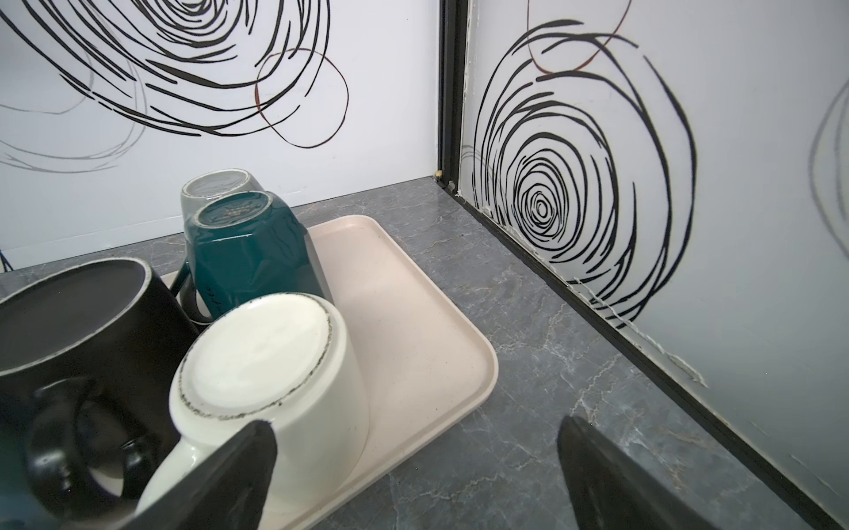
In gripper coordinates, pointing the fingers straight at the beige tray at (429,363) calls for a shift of 0.3 inches to the right and 3.0 inches down.
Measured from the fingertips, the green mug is 5.5 inches away.
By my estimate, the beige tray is 9.0 inches from the camera.
